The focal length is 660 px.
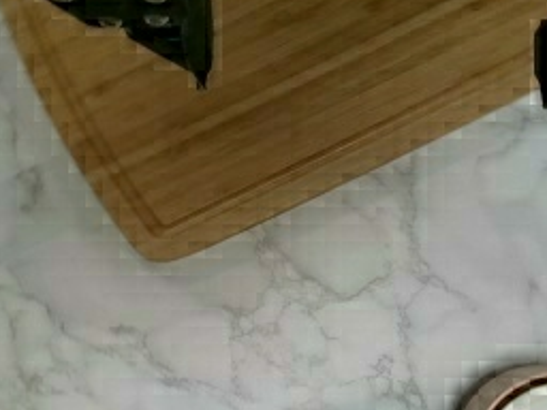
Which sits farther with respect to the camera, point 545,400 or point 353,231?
point 353,231

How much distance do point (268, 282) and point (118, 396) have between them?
0.126 m

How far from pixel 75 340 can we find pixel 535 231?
31.4 cm

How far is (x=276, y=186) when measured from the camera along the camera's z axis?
430 mm

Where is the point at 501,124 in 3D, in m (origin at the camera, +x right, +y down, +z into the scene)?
(0.152, -0.053, 0.451)

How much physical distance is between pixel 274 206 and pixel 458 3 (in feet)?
0.578

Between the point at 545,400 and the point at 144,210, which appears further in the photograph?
the point at 144,210

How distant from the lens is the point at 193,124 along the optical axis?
1.410 ft

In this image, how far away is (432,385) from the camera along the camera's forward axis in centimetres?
43.5

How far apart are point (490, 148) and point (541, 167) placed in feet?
0.116

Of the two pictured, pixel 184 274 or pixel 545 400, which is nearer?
pixel 545 400

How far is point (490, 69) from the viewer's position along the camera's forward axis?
0.435 metres

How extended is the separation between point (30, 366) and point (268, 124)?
22.7 centimetres

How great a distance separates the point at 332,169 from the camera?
43.3 centimetres

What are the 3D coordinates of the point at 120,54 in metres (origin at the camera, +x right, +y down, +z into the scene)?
(-0.101, -0.100, 0.434)

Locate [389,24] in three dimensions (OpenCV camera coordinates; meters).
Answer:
(0.075, -0.117, 0.434)

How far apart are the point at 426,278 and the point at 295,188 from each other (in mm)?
105

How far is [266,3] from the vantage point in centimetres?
43.5

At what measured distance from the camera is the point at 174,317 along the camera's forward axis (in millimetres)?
439

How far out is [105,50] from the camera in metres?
0.434

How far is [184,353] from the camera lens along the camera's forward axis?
0.437 metres
